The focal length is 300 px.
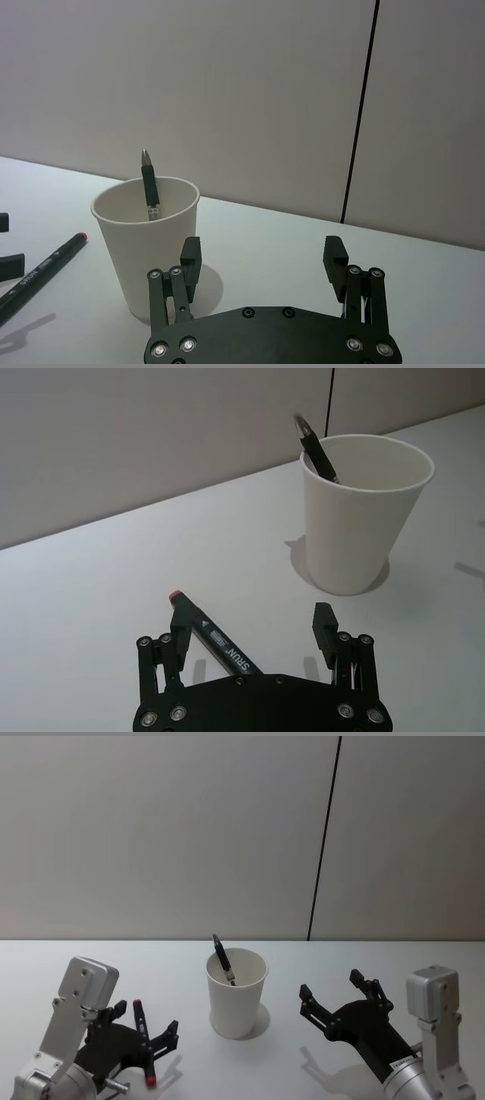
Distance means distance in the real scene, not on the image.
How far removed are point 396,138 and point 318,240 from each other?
0.535ft

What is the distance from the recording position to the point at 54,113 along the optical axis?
1.848 ft

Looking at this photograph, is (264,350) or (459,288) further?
(459,288)

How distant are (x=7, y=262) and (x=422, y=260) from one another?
42.6 cm

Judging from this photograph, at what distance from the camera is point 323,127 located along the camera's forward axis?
0.40 m

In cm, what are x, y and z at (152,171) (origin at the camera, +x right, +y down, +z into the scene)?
(-8.7, -1.0, 28.4)

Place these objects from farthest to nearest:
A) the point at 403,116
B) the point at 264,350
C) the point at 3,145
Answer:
the point at 3,145 → the point at 403,116 → the point at 264,350

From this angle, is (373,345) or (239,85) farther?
(239,85)

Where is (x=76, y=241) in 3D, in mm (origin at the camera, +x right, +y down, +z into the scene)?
(-205, 73, 361)

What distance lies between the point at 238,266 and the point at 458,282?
9.73 inches

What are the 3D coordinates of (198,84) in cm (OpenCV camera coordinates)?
(-6.6, -14.3, 43.5)

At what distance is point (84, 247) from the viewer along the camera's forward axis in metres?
0.37

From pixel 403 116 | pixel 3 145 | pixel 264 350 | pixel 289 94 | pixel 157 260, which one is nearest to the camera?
pixel 264 350

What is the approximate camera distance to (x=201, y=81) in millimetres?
432

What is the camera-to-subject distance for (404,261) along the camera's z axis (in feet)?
1.18

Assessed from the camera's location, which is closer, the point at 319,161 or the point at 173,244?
the point at 173,244

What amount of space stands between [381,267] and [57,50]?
0.60 metres

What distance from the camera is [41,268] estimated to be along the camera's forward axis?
1.017 ft

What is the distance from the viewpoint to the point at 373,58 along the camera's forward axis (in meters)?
0.34

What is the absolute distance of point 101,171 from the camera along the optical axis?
58.1 centimetres

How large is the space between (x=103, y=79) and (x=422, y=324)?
1.801ft

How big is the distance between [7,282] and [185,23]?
0.38 m

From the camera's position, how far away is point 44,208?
0.46 m
